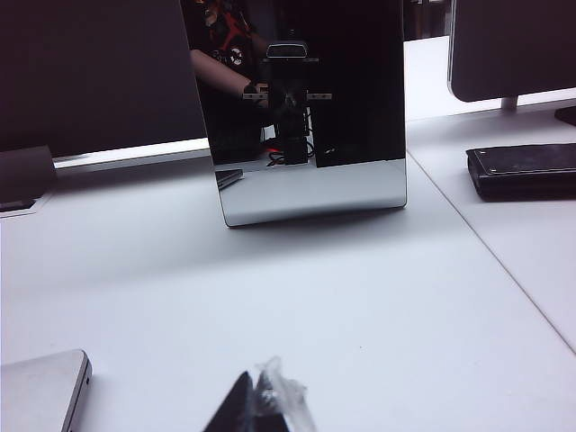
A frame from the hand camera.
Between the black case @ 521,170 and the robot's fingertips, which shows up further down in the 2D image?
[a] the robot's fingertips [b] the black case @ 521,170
a
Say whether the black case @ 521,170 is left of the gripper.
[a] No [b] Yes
a
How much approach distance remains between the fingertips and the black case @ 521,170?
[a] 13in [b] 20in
a
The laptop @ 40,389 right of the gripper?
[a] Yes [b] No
b
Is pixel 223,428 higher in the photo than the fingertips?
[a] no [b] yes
a
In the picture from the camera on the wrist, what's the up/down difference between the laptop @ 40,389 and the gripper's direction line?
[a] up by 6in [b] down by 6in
b
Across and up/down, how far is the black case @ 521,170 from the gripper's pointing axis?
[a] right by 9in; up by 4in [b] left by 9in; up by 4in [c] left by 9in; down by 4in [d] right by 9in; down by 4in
d
